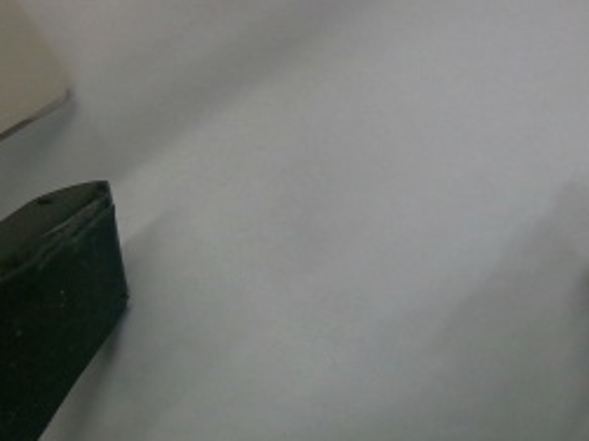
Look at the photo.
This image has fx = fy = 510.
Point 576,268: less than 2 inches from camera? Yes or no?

no

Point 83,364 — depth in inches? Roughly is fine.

3 inches

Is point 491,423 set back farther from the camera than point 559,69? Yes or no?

no

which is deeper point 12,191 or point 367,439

point 12,191

